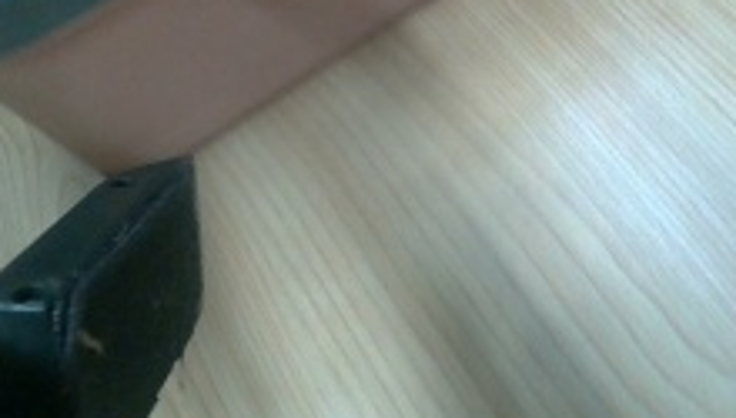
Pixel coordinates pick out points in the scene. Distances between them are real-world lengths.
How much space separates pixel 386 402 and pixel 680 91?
0.398 feet

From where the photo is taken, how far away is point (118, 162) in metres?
0.23

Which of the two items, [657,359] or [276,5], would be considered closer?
[657,359]

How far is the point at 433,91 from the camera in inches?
8.95

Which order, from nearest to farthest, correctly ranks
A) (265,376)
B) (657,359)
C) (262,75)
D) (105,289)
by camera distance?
1. (105,289)
2. (657,359)
3. (265,376)
4. (262,75)

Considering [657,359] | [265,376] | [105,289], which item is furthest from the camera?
[265,376]

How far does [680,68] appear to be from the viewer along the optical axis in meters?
0.21

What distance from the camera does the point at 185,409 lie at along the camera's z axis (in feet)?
0.66

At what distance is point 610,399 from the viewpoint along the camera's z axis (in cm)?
17.5

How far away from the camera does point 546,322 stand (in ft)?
0.61

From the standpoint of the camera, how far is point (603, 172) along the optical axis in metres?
0.20

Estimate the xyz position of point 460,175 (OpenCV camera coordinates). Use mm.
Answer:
(27, -10, 212)

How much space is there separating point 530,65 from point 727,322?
95 millimetres

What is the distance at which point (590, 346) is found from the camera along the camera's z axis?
0.18 meters

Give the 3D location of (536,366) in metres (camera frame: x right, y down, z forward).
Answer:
(0.043, 0.039, 0.183)

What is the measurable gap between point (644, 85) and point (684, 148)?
2.4 cm

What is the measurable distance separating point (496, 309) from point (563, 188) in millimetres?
40

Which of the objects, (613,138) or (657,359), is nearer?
(657,359)

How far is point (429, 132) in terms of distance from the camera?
221 mm

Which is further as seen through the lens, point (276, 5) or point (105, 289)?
point (276, 5)

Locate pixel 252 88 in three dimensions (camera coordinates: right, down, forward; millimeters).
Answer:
(-36, -38, 229)

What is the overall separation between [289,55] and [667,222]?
0.12 metres

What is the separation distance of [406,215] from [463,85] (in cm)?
4.7
